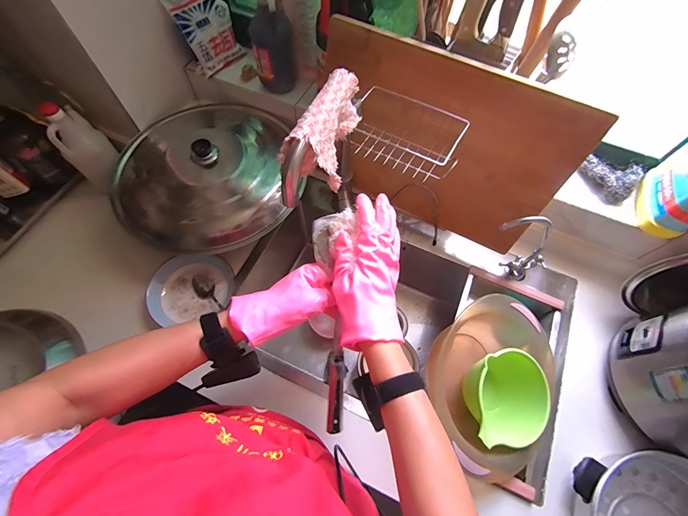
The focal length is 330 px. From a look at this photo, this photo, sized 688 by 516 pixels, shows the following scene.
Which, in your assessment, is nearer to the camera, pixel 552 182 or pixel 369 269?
pixel 369 269

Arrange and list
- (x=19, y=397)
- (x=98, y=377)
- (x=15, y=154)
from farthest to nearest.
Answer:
(x=15, y=154) > (x=98, y=377) > (x=19, y=397)

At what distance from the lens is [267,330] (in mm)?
419

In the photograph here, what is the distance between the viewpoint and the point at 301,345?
0.84 meters

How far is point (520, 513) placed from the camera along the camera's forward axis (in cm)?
54.7

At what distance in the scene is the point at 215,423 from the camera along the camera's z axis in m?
0.35

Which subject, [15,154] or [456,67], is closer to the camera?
[456,67]

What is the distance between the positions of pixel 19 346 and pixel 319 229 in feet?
2.08

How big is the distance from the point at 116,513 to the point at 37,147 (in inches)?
30.53

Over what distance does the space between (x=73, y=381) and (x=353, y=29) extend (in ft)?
2.04

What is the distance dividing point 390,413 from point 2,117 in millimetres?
892

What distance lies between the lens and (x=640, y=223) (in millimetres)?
610

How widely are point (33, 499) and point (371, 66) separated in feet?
2.10

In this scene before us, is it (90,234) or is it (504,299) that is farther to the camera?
(90,234)

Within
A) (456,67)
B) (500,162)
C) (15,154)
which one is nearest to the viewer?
(456,67)

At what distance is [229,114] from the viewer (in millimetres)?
784

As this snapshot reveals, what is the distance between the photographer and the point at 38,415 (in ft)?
0.97

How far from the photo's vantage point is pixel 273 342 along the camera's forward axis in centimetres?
84.6

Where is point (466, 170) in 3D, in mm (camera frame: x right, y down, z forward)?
(229, -163, 611)

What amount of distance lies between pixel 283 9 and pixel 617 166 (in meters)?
0.74

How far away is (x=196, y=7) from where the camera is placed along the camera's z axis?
2.321ft

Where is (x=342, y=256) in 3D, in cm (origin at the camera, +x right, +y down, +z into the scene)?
(-0.2, -0.2, 43.3)

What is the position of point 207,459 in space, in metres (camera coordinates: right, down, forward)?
(-0.121, 0.178, 0.290)
